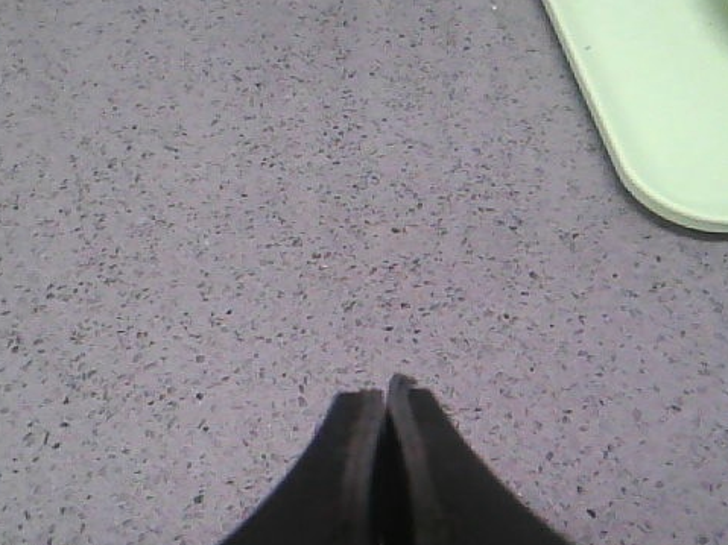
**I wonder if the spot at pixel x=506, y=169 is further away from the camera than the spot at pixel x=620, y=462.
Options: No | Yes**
Yes

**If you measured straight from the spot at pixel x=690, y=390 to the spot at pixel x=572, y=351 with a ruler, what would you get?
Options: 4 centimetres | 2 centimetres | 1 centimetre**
4 centimetres

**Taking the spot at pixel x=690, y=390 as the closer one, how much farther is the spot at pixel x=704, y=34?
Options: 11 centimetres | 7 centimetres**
11 centimetres

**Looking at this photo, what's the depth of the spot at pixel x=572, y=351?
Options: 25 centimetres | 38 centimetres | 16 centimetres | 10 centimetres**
25 centimetres

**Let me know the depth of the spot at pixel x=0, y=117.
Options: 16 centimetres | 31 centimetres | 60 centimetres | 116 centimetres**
31 centimetres

